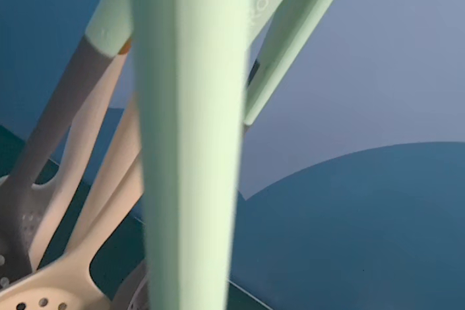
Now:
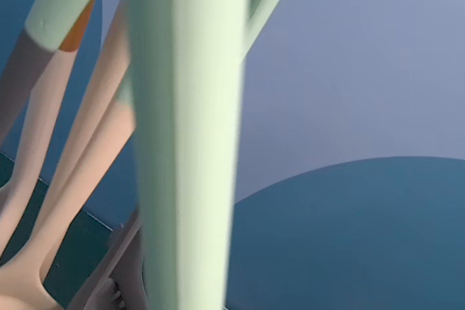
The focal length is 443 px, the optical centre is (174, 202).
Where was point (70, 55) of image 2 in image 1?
[122, 59]
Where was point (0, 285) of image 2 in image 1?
[51, 279]
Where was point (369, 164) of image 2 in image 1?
[393, 150]
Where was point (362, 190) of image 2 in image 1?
[386, 177]
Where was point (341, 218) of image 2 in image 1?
[365, 205]
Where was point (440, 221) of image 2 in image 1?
out of view
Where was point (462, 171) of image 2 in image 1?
out of view
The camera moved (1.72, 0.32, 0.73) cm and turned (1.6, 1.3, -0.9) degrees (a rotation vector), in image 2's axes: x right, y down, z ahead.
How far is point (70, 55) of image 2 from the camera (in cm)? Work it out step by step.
Same point in image 1: (122, 59)
Lens distortion: small, but non-square pixels can throw off triangulation
Estimated depth ≈ 16.8 cm
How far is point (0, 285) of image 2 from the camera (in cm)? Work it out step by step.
Same point in image 1: (51, 279)
Lens distortion: small, but non-square pixels can throw off triangulation
Estimated depth ≈ 22.6 cm
